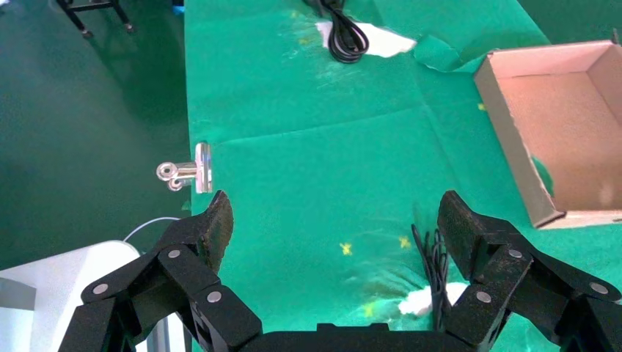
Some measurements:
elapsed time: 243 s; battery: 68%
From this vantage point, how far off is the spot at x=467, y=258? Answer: 0.119m
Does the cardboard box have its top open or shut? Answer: Open
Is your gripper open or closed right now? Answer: Open
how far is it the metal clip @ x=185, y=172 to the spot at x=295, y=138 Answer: 0.144m
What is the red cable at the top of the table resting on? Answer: The cable at the top is black, not red, and it rests on a white patch on the green cloth.
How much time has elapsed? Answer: 243 seconds
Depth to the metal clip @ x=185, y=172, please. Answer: 0.376m
